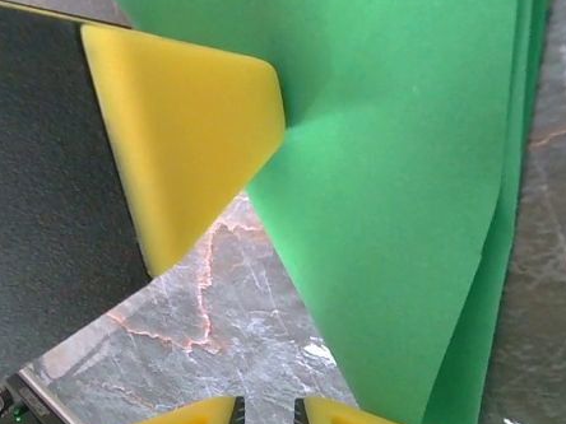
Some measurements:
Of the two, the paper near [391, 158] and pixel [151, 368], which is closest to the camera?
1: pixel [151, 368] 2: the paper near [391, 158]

2

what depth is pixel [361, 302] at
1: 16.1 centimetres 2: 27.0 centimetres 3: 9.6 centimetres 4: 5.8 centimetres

3

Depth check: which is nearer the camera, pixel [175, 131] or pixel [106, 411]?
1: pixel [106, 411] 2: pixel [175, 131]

2

